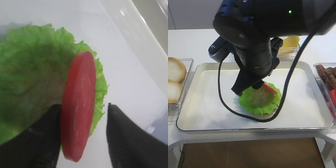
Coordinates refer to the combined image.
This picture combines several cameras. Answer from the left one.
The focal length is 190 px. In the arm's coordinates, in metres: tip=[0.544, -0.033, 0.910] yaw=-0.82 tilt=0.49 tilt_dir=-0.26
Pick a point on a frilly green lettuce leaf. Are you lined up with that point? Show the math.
Frilly green lettuce leaf: at (22, 93)
Spot straight below the gripper: (59, 99)
Error right in the image ≈ -0.031 m
Error up in the image ≈ 0.009 m
Image right, in the arm's axes = (cos(yaw), sin(yaw)) = (cos(-0.82), sin(-0.82)) = (0.682, -0.731)
Image up, in the arm's axes = (-sin(yaw), cos(yaw)) = (0.731, 0.682)
Move = error right · image right + error up · image up = -0.031 · (0.682, -0.731) + 0.009 · (0.731, 0.682) = (-0.015, 0.029) m
Goal = tip + move = (0.544, -0.033) + (-0.015, 0.029) = (0.529, -0.004) m
Length of the move = √((-0.015)² + 0.029²) = 0.033 m
Lined up (within 0.02 m)? 0.033 ≥ 0.02, so no
